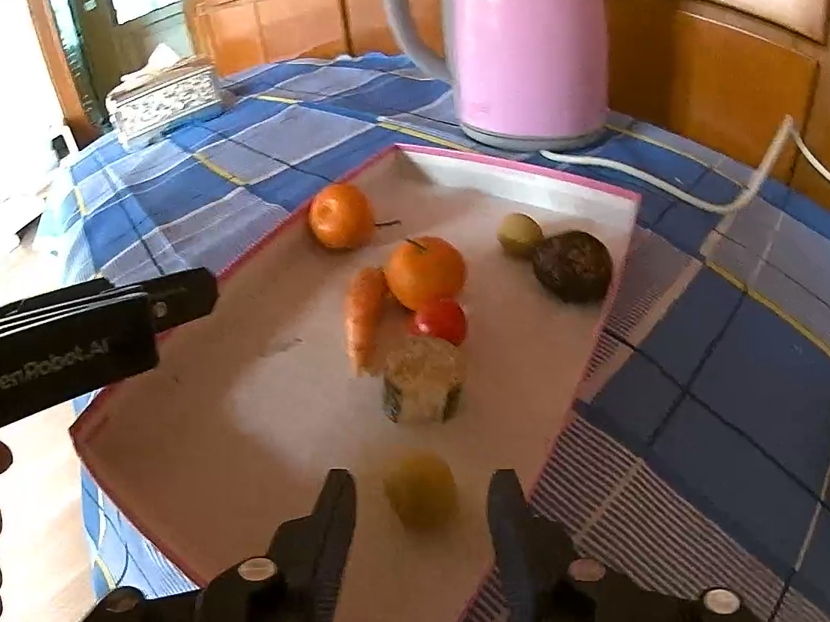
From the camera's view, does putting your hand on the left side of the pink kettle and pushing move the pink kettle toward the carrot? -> no
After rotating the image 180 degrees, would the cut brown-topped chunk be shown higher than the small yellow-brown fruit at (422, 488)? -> no
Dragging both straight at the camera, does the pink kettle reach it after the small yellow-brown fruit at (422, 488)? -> yes
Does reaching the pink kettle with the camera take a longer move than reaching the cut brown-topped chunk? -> yes
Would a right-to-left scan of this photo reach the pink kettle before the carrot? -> yes
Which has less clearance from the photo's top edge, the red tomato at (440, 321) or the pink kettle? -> the pink kettle
